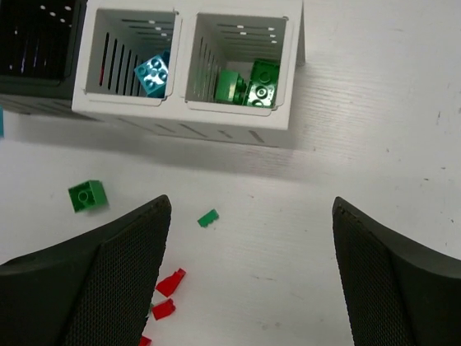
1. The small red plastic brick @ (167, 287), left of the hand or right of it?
My answer: left.
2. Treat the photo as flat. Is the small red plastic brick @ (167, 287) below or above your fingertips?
In the photo, the small red plastic brick @ (167, 287) is below the fingertips.
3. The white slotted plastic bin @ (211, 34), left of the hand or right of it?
My answer: left.
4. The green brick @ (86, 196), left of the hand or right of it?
My answer: left.
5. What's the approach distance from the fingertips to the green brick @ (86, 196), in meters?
The green brick @ (86, 196): 0.14 m.
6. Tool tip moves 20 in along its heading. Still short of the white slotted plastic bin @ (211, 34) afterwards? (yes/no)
no
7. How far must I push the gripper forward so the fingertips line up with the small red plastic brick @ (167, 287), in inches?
2 in from the fingertips.
